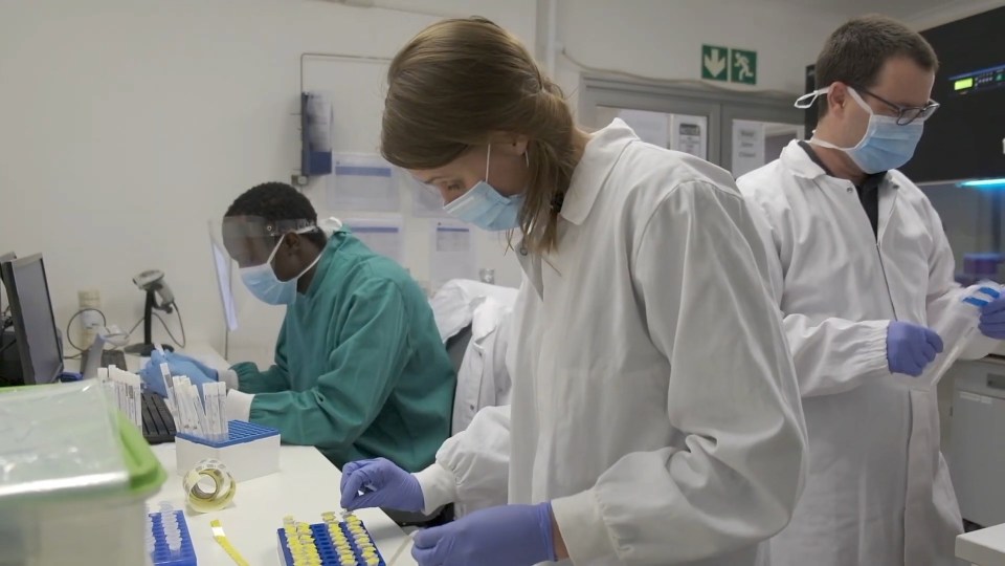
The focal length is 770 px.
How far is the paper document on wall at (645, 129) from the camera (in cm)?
369.5
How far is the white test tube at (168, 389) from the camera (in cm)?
148.8
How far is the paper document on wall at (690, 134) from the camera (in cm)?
377.7
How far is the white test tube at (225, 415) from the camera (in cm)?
133.6
